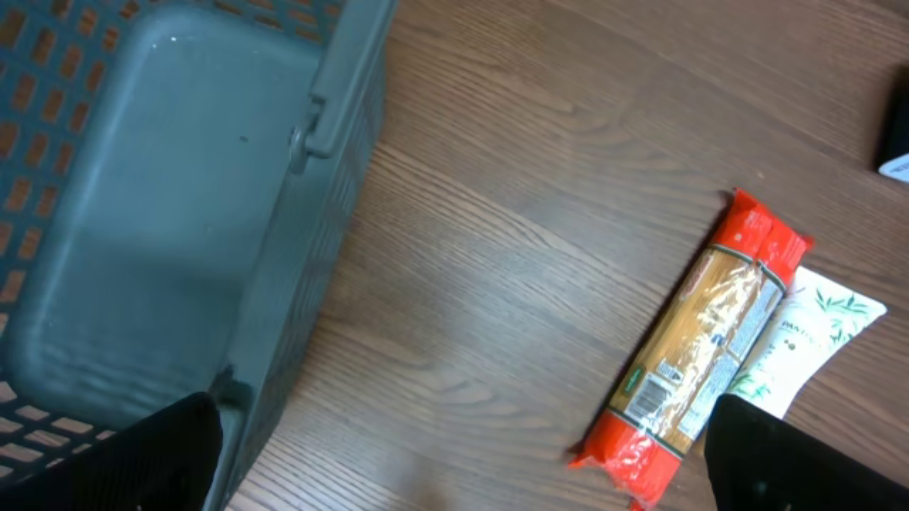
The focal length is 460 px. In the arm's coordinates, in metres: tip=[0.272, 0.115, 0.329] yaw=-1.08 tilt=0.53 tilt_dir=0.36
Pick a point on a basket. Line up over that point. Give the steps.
Basket: pixel (191, 111)
Spot straight below the gripper: (427, 318)
Offset right in the image ≈ -0.217 m
Offset up in the image ≈ 0.186 m
Image right, in the arm's axes = (cos(yaw), sin(yaw)) = (cos(-1.08), sin(-1.08)) = (0.471, -0.882)
Image up, in the arm's axes = (-sin(yaw), cos(yaw)) = (0.882, 0.471)
Move = offset right × image right + offset up × image up = -0.217 × (0.471, -0.882) + 0.186 × (0.882, 0.471) = (0.062, 0.279) m
Goal = tip + move = (0.272, 0.115) + (0.062, 0.279) = (0.334, 0.394) m
Length of the move = √(0.062² + 0.279²) = 0.286 m
Lined up to begin with (within 0.02 m)? 0.286 ≥ 0.02, so no
